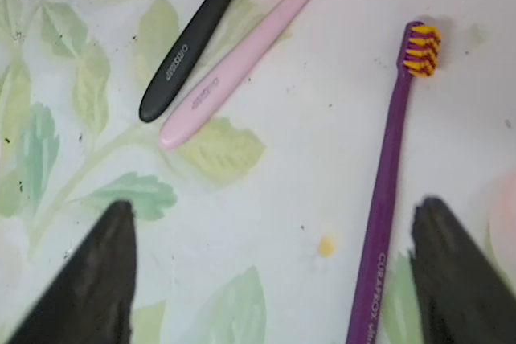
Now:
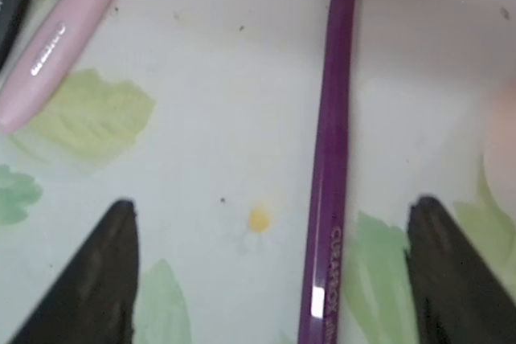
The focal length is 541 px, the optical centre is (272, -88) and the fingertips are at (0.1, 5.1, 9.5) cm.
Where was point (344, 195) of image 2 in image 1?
[388, 237]
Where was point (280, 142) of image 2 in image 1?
[347, 190]
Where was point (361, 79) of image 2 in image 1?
[408, 154]
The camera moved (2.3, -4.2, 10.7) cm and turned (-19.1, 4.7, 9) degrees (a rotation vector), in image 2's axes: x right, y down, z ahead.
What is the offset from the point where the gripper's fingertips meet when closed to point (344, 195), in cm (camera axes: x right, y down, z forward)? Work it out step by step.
Match in image 1: (388, 237)
Lens distortion: small
Without the rotation = (388, 237) rotated by (19.1, -4.7, -9) degrees = (361, 8)
Disparity in y = 8 - 195 = -187 px
Pixels from centre = 8 - (-88) = 96 px
Depth = (focal length * move down - pixels from centre * move ahead) / disparity = (541 * (-4.2) - 96 * 10.7) / (-187) = (-2272.2 - 1027.2) / (-187) = -3299.4 / (-187) = 17.6 cm
Right of the camera ~ 2.3 cm
Down from the camera ~ 8.6 cm
Offset = (right, down, depth) - fingertips = (2.3, 8.6, 17.6) - (0.1, 5.1, 9.5) = (2.2, 3.5, 8.1) cm
Between the fingers? no
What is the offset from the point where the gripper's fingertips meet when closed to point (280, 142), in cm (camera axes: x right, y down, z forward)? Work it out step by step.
Match in image 1: (347, 190)
Lens distortion: small
Without the rotation = (347, 190) rotated by (19.1, -4.7, -9) degrees = (321, -22)
Disparity in y = -22 - 142 = -164 px
Pixels from centre = -22 - (-88) = 66 px
Depth = (focal length * move down - pixels from centre * move ahead) / disparity = (541 * (-4.2) - 66 * 10.7) / (-164) = (-2272.2 - 706.2) / (-164) = -2978.4 / (-164) = 18.2 cm
Right of the camera ~ 0.3 cm
Down from the camera ~ 7.2 cm
Offset = (right, down, depth) - fingertips = (0.3, 7.2, 18.2) - (0.1, 5.1, 9.5) = (0.2, 2.1, 8.7) cm
Between the fingers? no
